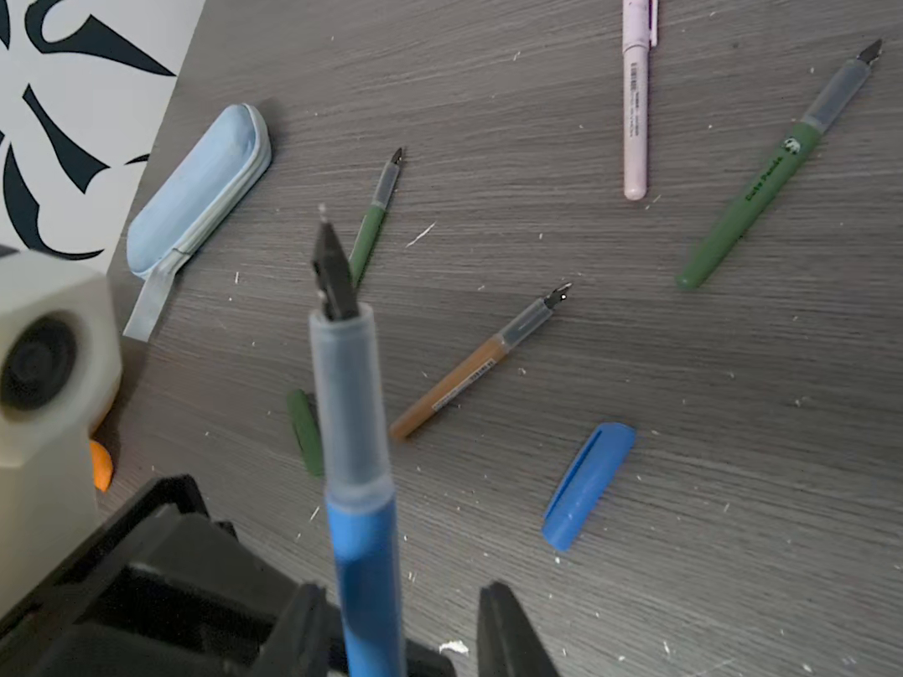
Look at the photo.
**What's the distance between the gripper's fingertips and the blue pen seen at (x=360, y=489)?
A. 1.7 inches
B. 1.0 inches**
B.

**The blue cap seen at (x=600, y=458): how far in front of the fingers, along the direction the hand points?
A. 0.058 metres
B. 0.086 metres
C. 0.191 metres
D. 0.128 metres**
D.

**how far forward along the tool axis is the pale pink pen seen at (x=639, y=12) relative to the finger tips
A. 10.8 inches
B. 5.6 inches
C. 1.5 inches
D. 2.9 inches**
A.

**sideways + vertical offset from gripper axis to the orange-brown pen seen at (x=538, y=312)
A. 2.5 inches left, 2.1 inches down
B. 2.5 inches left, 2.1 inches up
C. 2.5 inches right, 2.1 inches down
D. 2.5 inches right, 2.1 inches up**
C.

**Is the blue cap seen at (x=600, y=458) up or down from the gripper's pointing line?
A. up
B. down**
B.

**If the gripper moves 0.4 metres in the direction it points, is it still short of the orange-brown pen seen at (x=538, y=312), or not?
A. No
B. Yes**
A.

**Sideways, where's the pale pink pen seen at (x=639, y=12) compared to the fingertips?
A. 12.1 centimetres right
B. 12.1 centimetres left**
A.

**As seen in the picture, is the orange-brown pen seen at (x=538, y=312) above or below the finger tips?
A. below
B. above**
B.

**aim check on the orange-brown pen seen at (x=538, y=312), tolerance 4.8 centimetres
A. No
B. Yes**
A.

